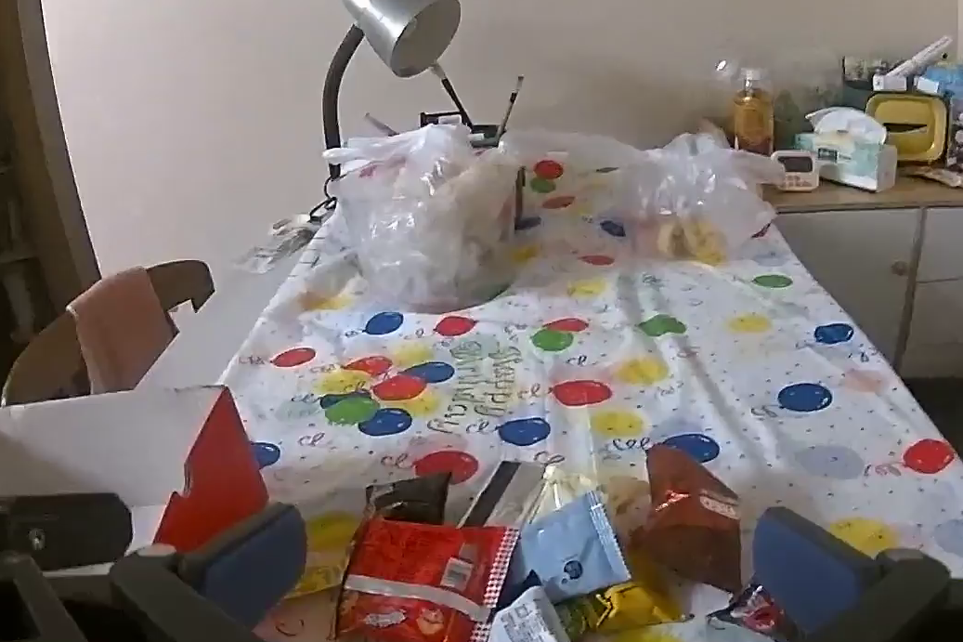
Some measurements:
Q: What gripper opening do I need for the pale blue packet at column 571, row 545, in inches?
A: Best guess: 2.6 inches.
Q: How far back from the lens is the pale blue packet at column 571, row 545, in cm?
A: 40.0 centimetres from the camera.
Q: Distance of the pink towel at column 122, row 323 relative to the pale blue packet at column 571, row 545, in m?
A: Around 0.813 metres.
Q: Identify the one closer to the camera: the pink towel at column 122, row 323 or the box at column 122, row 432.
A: The box is the nearer one.
